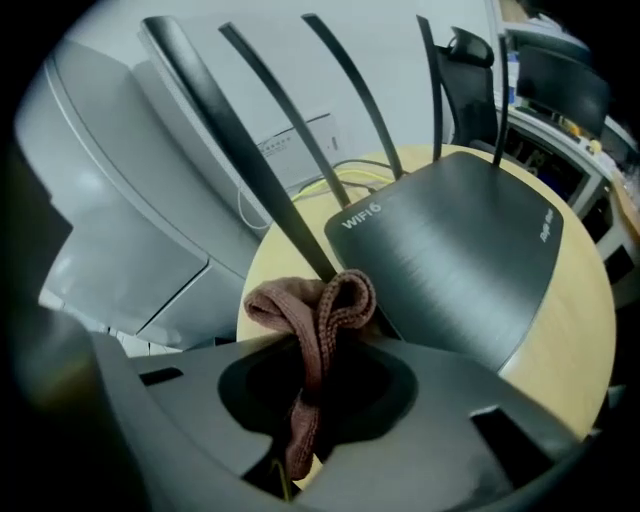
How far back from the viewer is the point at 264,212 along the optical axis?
59.8cm

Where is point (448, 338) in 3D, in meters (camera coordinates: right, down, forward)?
(0.071, 0.048, 0.062)

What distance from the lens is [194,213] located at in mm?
363

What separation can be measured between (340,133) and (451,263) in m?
0.552

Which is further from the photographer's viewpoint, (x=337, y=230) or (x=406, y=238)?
(x=337, y=230)

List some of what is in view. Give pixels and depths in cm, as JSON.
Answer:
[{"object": "bunched brown cloth", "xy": [317, 315], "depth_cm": 9.1}, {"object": "black WiFi router", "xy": [451, 250], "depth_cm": 8.7}]

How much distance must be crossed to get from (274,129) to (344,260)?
0.500 metres

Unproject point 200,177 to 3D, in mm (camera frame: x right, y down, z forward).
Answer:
(-525, -325, 509)

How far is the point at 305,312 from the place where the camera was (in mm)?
91

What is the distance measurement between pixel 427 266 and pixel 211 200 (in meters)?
0.728

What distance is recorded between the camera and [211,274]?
329 mm

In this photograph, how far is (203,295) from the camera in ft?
1.132

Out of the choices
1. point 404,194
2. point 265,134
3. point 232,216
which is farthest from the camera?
point 232,216

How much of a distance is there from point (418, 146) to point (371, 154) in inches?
4.39

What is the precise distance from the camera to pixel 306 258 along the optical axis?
8.8cm

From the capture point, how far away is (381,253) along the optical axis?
0.105 metres

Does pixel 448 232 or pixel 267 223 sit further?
pixel 267 223

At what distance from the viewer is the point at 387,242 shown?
108mm
